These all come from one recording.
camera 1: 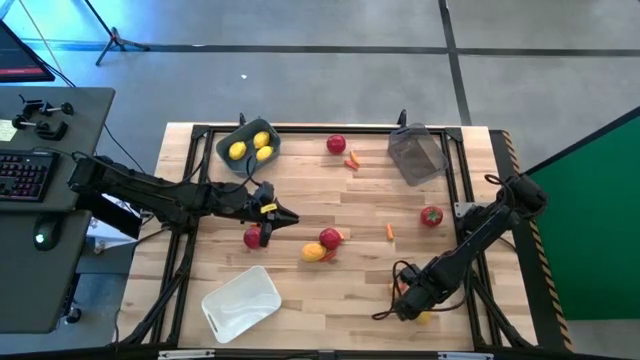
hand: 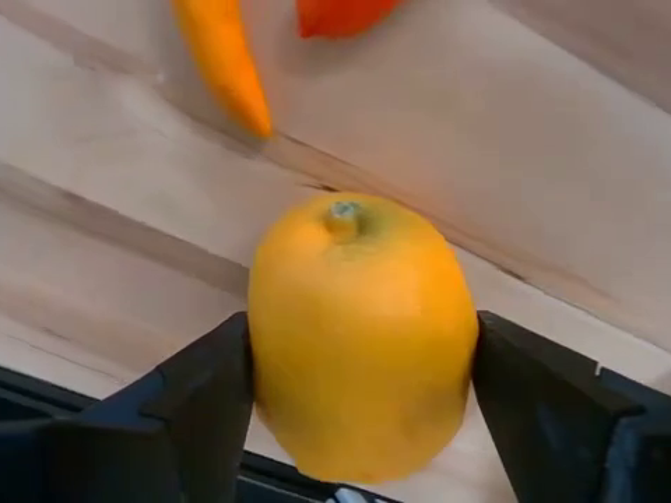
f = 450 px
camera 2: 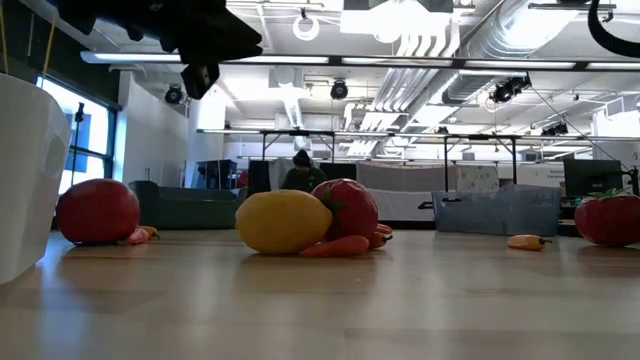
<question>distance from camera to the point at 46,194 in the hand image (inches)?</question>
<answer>4.4 inches</answer>
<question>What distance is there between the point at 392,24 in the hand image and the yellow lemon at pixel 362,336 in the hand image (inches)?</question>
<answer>2.3 inches</answer>
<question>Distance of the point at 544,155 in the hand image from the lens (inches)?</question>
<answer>3.9 inches</answer>
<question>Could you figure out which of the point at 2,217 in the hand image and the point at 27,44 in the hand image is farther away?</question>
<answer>The point at 2,217 in the hand image</answer>
